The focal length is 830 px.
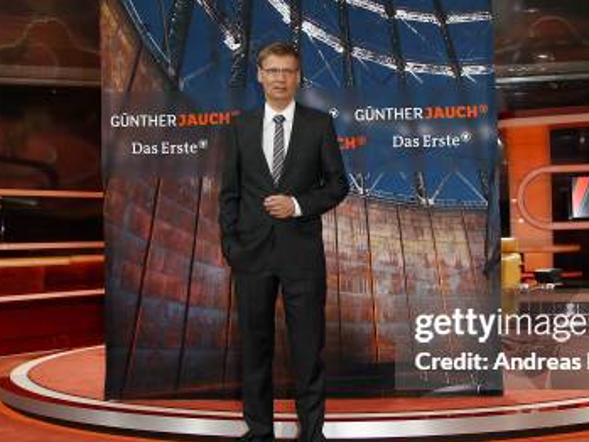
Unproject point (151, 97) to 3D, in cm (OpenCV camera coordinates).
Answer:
(-68, -59, 398)

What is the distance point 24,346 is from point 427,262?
4558 millimetres

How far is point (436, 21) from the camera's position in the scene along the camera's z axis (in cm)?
388

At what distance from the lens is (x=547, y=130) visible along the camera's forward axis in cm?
742

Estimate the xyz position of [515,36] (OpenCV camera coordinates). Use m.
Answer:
(2.25, -1.88, 8.48)

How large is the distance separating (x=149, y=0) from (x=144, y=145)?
69cm

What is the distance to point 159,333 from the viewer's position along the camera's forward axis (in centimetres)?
401

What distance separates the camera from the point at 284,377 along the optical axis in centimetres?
408

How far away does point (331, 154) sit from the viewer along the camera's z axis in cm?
296

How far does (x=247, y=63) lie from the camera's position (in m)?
3.94

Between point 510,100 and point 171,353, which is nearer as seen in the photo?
point 171,353

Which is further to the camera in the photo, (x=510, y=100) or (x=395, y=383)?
(x=510, y=100)

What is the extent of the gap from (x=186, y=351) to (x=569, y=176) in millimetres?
3924

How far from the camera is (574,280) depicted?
7564mm

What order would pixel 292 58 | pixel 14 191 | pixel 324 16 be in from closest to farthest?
pixel 292 58 < pixel 324 16 < pixel 14 191

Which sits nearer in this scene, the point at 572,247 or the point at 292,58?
the point at 292,58

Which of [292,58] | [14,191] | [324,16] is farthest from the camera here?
[14,191]

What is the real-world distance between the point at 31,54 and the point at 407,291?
568 centimetres

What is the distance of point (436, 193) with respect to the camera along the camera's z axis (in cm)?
387

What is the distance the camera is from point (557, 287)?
677 centimetres

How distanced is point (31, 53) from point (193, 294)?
16.9 ft

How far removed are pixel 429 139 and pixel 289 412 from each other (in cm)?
141

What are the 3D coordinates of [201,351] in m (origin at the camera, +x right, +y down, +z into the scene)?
(-0.45, 0.64, 4.03)
